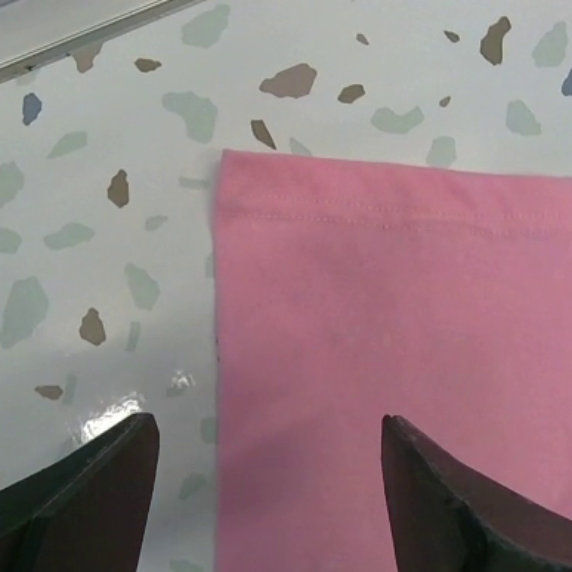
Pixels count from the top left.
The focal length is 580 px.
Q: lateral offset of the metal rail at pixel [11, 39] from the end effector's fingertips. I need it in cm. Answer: left by 9.2 centimeters
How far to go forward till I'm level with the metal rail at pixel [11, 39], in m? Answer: 0.130 meters
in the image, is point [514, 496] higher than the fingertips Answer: no
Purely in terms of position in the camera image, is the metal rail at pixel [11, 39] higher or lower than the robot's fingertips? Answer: higher
